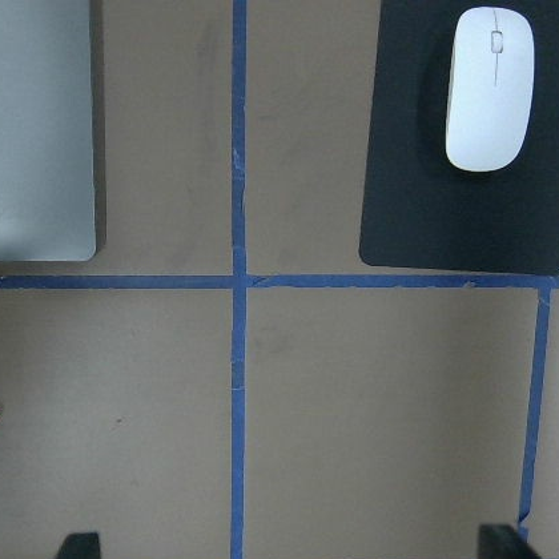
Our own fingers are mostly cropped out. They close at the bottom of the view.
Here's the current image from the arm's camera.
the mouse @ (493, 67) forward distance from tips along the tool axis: 29.3 cm
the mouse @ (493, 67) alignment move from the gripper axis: right 16.3 cm, up 20.2 cm
